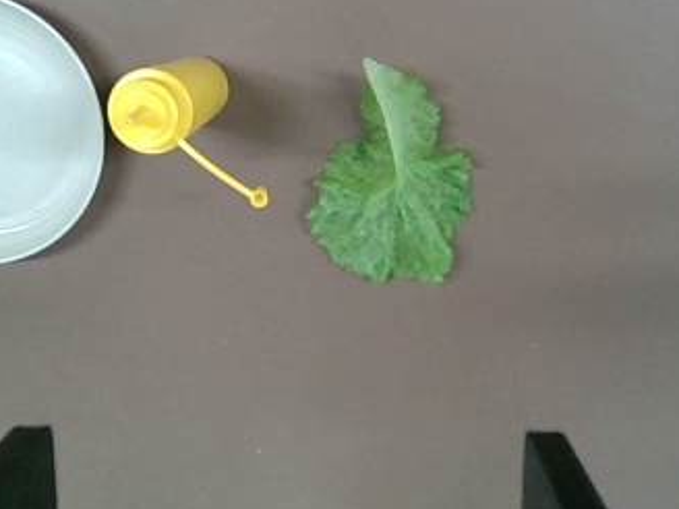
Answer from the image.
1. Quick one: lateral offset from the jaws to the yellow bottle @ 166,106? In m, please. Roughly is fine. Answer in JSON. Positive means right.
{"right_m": -0.08}
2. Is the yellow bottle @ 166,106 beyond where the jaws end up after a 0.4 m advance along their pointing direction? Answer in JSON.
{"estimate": false}
